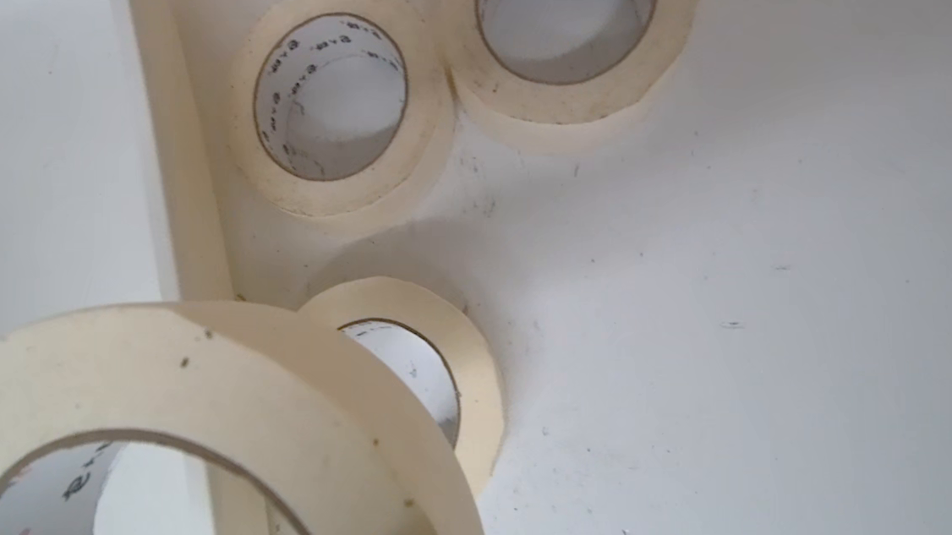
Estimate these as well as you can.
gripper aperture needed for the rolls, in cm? 11.8 centimeters
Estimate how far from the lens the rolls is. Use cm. 28.3 centimeters
